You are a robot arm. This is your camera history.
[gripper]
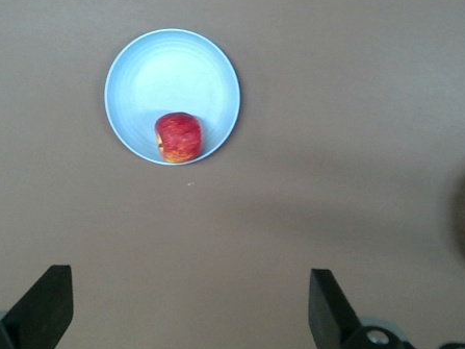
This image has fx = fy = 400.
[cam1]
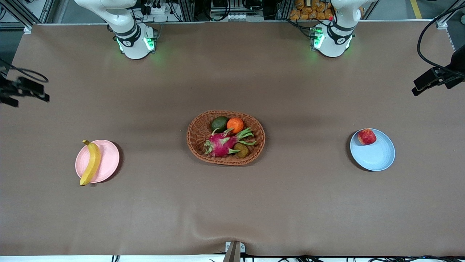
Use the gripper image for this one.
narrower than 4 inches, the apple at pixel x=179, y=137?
yes
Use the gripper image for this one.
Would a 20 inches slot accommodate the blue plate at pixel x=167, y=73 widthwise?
yes
